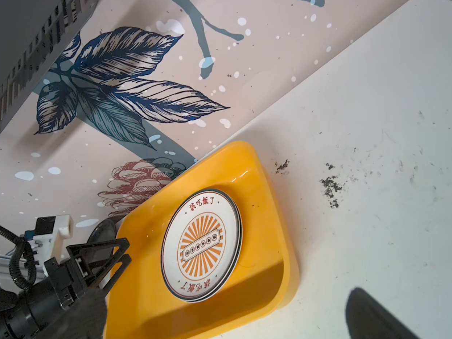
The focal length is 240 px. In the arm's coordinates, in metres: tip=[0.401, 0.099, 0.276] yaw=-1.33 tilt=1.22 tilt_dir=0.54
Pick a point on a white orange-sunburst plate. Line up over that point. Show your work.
White orange-sunburst plate: pixel (202, 243)
Going straight down, the gripper lands at: (375, 334)
Offset right in the picture ≈ -0.231 m
Offset up in the picture ≈ 0.135 m
Picture right, in the arm's axes = (cos(yaw), sin(yaw)) = (cos(-1.33), sin(-1.33)) = (0.238, -0.971)
Picture up, in the arm's axes = (-sin(yaw), cos(yaw)) = (0.971, 0.238)
Move = offset right × picture right + offset up × picture up = -0.231 × (0.238, -0.971) + 0.135 × (0.971, 0.238) = (0.076, 0.256) m
Target = tip + move = (0.401, 0.099) + (0.076, 0.256) = (0.477, 0.355) m
Distance to move = √(0.076² + 0.256²) = 0.267 m
Already lined up (within 0.02 m)? 0.267 ≥ 0.02, so no
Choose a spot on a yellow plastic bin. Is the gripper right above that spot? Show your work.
Yellow plastic bin: pixel (153, 323)
Going straight down, the gripper lands at: (375, 334)
Offset right in the picture ≈ -0.358 m
Offset up in the picture ≈ 0.029 m
Picture right, in the arm's axes = (cos(yaw), sin(yaw)) = (cos(-1.33), sin(-1.33)) = (0.238, -0.971)
Picture up, in the arm's axes = (-sin(yaw), cos(yaw)) = (0.971, 0.238)
Move = offset right × picture right + offset up × picture up = -0.358 × (0.238, -0.971) + 0.029 × (0.971, 0.238) = (-0.057, 0.355) m
Target = tip + move = (0.401, 0.099) + (-0.057, 0.355) = (0.344, 0.454) m
Distance to move = √((-0.057)² + 0.355²) = 0.360 m
Lined up (within 0.02 m)? 0.360 ≥ 0.02, so no
